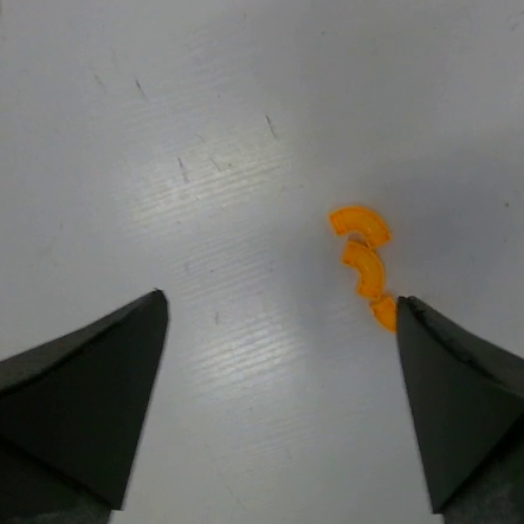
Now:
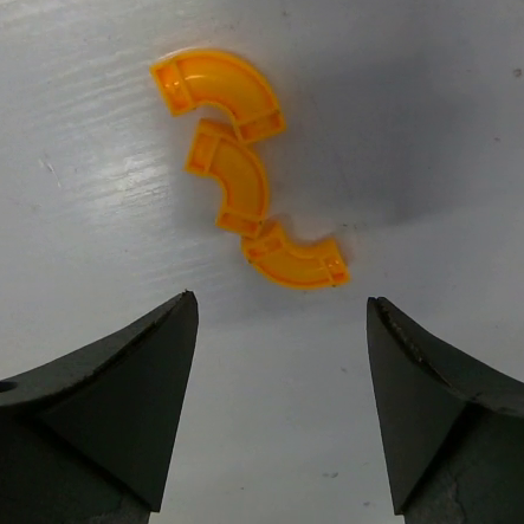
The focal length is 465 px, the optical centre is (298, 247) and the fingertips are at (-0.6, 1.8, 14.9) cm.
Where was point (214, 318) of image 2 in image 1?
[348, 356]
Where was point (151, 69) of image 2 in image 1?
[328, 215]
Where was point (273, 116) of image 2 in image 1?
[385, 234]
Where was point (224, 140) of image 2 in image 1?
[361, 248]
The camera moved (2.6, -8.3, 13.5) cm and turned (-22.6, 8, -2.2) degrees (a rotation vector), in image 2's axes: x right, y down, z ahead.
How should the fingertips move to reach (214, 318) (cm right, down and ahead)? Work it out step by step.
Match in image 1: (348, 356)
Lens distortion: small
With the camera's turn undone = (348, 356) rotated by (22.6, -8, 2.2) degrees = (281, 170)
Shift in y = 170 - 318 = -148 px
Pixels from centre = 170 - 247 = -77 px
Depth = (focal length * move down - pixels from centre * move ahead) / shift = (465 * (-8.3) - (-77) * 13.5) / (-148) = (-3859.5 - (-1039.5)) / (-148) = -2820 / (-148) = 19.1 cm
Right of the camera = (x - centre x) * depth / focal length = (214 - 298) * 19.1 / 465 = -3.5 cm
Down from the camera = (y - centre y) * depth / focal length = (318 - 247) * 19.1 / 465 = 2.9 cm
From the fingertips = (right, down, depth) - fingertips = (-3.5, 2.9, 19.1) - (-0.6, 1.8, 14.9) = (-2.9, 1.1, 4.2) cm
Between the fingers? no
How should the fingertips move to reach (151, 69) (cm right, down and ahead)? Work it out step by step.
Match in image 1: (328, 215)
Lens distortion: small
With the camera's turn undone = (328, 215) rotated by (22.6, -8, 2.2) degrees = (267, 14)
Shift in x = 267 - 151 = 116 px
Pixels from centre = 267 - 298 = -31 px
Depth = (focal length * move right - pixels from centre * move ahead) / shift = (465 * 2.6 - (-31) * 13.5) / 116 = (1209 - (-418.5)) / 116 = 1627.5 / 116 = 14.0 cm
Right of the camera = (x - centre x) * depth / focal length = (151 - 298) * 14.0 / 465 = -4.4 cm
Down from the camera = (y - centre y) * depth / focal length = (69 - 247) * 14.0 / 465 = -5.4 cm
From the fingertips = (right, down, depth) - fingertips = (-4.4, -5.4, 14.0) - (-0.6, 1.8, 14.9) = (-3.8, -7.2, -0.9) cm
Between the fingers? no
